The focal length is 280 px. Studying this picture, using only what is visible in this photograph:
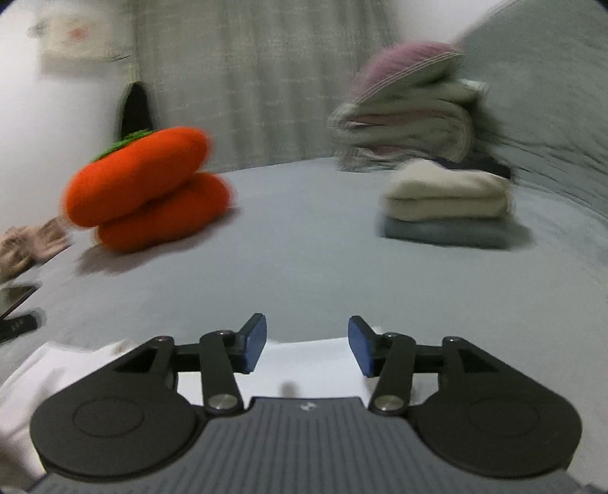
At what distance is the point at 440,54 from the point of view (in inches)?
24.63

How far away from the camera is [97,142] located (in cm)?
184.7

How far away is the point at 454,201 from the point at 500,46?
85.6cm

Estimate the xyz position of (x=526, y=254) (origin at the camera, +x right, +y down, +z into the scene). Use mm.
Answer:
(288, 3, 290)

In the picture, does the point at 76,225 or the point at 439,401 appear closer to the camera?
the point at 439,401

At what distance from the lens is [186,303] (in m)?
0.309

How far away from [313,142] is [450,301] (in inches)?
88.66

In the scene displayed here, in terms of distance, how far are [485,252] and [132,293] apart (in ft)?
1.580

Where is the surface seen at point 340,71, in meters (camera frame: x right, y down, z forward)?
(0.277, -1.506, 2.019)

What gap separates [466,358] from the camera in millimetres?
79

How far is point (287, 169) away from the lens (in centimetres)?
119.3

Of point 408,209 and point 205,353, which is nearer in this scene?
point 205,353

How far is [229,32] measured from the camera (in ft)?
6.222

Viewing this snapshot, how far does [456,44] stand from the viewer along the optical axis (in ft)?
3.060

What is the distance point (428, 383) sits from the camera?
151 millimetres

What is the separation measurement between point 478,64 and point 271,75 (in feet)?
5.802

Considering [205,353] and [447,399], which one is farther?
[205,353]
